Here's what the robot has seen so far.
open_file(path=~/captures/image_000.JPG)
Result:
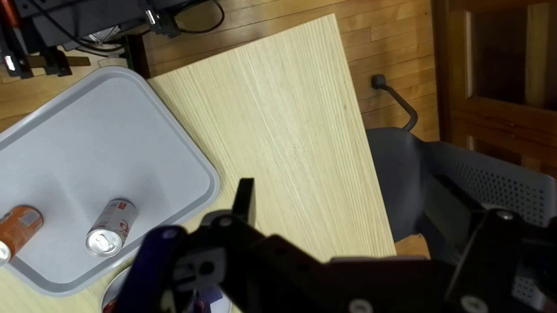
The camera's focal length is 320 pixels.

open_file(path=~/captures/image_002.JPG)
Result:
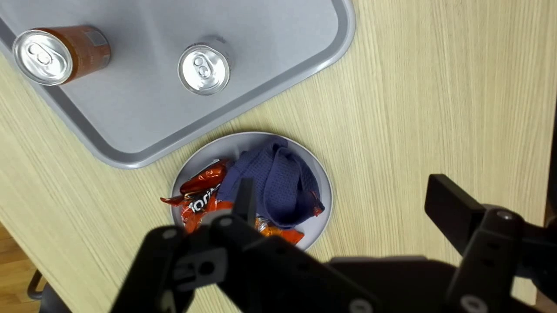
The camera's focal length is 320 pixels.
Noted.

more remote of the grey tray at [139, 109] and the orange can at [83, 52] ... grey tray
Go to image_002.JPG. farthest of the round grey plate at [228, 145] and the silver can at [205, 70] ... round grey plate
